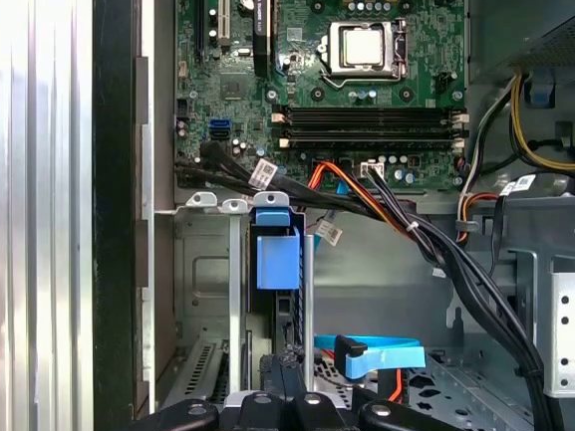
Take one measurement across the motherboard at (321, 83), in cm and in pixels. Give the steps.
Physical span ≈ 24.2 cm
Opposite edges: (177, 83), (463, 83)
Span in pixels = 463 - 177 = 286 px
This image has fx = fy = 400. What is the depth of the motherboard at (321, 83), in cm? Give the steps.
Distance from the camera = focal length · physical span / span in pixels = 400 · 24.2 / 286 = 33.8 cm
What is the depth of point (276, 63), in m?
0.325
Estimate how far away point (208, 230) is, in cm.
34.8
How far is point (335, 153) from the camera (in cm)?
32.8
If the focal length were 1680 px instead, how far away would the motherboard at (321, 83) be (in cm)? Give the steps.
Distance from the camera = focal length · physical span / span in pixels = 1680 · 24.2 / 286 = 142.2 cm
